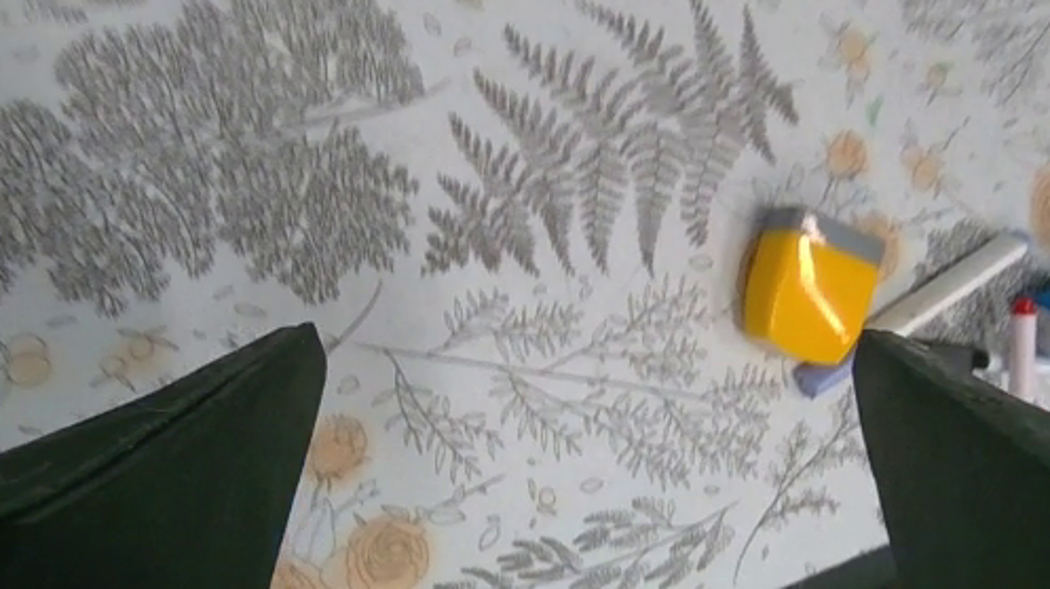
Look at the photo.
[request] If one sentence says the yellow eraser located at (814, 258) is not left of centre and another says the yellow eraser is not right of centre, which sentence is wrong, the second or the first? Format: JSON
[reply] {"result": "the second"}
[request] If you covered the half of the photo that does show the yellow eraser, which half would stay visible, left or right? Format: JSON
[reply] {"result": "left"}
